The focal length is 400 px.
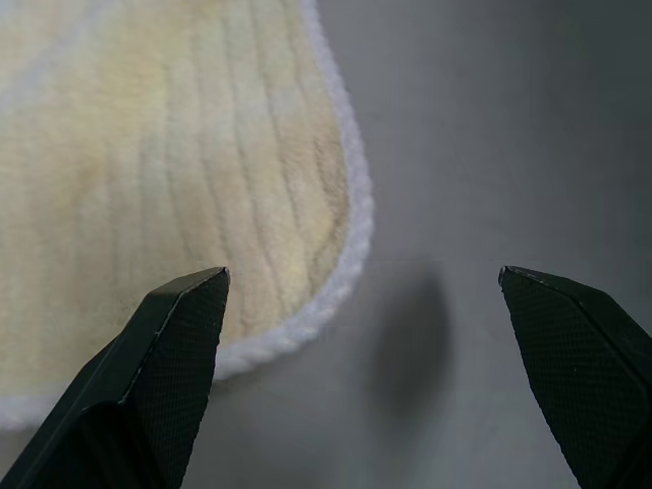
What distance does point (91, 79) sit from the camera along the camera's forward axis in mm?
157

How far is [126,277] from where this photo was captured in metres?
0.128

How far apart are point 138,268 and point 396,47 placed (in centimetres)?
12.3

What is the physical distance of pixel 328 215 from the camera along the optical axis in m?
0.131

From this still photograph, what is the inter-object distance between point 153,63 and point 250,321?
11.2cm

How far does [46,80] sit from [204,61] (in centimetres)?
6.5

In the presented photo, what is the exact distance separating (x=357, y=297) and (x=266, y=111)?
76 millimetres

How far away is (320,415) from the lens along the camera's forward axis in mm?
115

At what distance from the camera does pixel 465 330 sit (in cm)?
12.0

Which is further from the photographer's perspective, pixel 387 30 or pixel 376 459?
pixel 387 30

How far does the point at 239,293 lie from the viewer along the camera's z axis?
0.124 metres

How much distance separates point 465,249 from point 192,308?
0.086m

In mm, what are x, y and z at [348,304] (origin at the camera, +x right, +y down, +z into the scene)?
(7, 17, 123)

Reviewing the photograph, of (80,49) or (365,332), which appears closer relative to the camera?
(365,332)

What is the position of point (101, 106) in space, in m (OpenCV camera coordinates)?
(-0.086, -0.054, 0.152)

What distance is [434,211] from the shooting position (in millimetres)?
131

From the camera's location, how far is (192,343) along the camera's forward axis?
7.7 cm

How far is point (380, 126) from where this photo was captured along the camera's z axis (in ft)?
0.462

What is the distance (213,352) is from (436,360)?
6.5 centimetres

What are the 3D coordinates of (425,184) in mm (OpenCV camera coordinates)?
(33, -21, 133)
